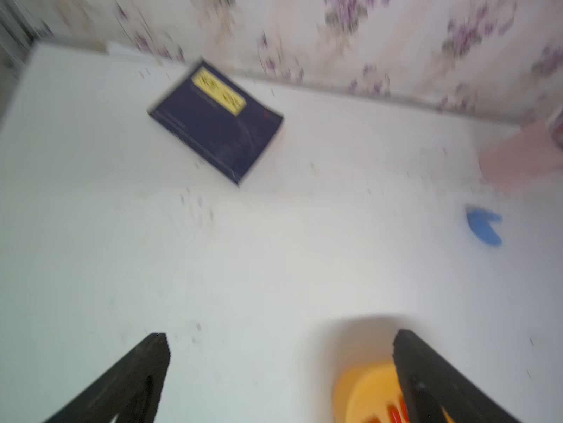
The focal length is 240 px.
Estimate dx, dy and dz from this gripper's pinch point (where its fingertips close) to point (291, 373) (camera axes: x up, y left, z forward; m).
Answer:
(-0.143, -0.012, 0.206)

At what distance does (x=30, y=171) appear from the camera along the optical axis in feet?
1.03

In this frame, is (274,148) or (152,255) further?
(274,148)

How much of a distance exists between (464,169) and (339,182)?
0.886 feet

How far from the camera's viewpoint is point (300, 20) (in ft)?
1.22

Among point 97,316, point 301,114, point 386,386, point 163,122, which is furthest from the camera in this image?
point 301,114

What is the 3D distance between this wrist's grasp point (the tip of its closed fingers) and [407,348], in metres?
0.05

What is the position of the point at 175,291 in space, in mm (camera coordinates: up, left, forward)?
(-95, 135, 304)

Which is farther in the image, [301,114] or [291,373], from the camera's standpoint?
[301,114]

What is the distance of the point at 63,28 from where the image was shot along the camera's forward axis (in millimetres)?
375

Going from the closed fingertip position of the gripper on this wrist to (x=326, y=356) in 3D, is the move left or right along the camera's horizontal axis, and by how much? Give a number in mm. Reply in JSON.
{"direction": "right", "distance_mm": 59}

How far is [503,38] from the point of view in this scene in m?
0.41

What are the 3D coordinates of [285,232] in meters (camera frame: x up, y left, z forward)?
(-0.029, -0.007, 0.354)

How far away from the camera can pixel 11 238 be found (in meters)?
0.29

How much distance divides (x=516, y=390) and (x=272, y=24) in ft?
2.12

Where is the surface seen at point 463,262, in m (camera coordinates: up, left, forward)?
(-0.080, -0.309, 0.398)

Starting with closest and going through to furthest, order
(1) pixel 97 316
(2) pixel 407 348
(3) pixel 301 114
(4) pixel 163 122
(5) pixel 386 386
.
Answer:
(2) pixel 407 348 < (1) pixel 97 316 < (5) pixel 386 386 < (4) pixel 163 122 < (3) pixel 301 114

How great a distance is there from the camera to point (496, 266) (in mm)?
408

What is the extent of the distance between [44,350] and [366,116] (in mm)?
559

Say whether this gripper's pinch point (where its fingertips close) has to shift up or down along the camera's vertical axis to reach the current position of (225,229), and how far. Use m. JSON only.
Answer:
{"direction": "up", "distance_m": 0.025}

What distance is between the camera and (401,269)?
0.37 meters

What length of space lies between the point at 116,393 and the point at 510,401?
520 mm

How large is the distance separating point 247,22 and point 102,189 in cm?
32.1

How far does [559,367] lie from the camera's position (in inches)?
14.83

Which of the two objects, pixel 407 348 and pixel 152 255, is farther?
pixel 152 255

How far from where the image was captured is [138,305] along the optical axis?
0.29m

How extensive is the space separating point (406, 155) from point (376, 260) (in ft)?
0.67
